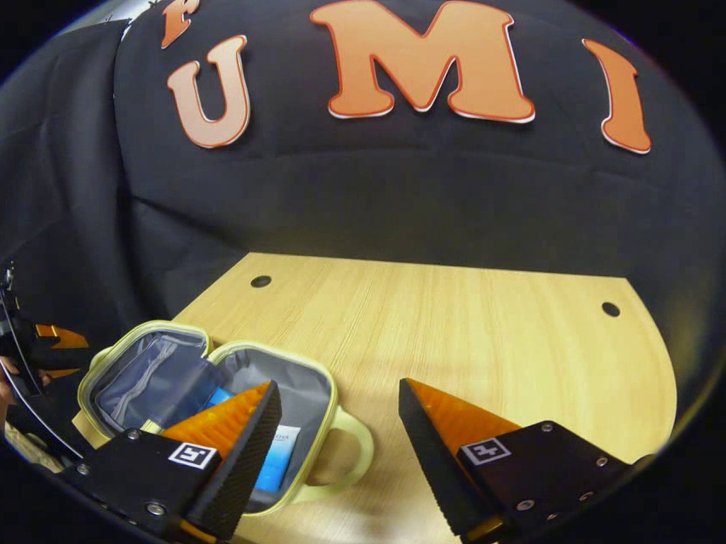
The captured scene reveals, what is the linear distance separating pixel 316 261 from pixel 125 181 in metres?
0.75

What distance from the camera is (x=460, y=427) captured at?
92 millimetres

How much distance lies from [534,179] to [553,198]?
2.39 inches

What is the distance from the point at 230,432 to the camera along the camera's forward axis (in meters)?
0.09

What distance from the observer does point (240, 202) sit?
622 mm

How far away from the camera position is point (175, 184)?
2.025 ft

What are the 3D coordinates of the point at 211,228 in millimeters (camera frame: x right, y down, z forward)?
(-444, -147, 710)

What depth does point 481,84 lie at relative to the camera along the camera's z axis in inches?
12.44

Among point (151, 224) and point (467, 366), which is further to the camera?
point (151, 224)

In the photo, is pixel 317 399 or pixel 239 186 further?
pixel 239 186

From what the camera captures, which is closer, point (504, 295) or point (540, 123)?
point (540, 123)

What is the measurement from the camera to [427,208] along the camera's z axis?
52.6 centimetres

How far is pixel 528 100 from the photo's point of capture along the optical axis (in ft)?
1.00

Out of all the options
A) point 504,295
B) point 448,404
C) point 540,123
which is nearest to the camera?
point 448,404

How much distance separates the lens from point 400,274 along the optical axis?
617 millimetres

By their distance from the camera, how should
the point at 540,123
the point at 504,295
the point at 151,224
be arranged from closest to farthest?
the point at 540,123
the point at 504,295
the point at 151,224

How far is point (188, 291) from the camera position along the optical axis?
0.81 metres

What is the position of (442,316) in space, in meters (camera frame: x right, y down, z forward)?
(0.150, 0.095, 0.496)

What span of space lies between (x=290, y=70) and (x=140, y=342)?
0.68 meters

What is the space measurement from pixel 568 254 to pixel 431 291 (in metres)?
0.35

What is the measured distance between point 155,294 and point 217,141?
683mm

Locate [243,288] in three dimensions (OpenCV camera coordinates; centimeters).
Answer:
(-29.0, 4.7, 62.5)

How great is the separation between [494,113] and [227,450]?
0.54 metres
